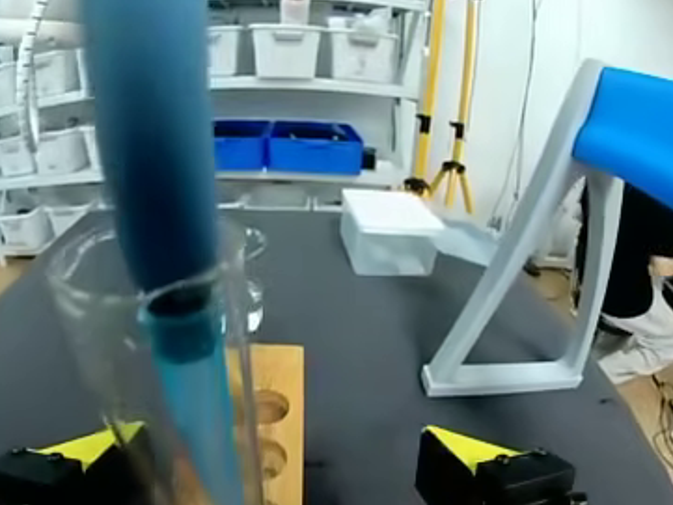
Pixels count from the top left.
Depth to pixel [329, 228], please. I need it in cm. Round it. Answer: 59
How far is pixel [433, 300] from where the picture was taken? I need it in cm. Round it. Answer: 43
Pixel [267, 34] closer than pixel [73, 198]? Answer: yes
Which object has the greater depth, pixel [571, 259] or pixel [470, 420]? Answer: pixel [571, 259]
distance from camera to pixel [357, 187]? I need it in cm. Round it. Answer: 224
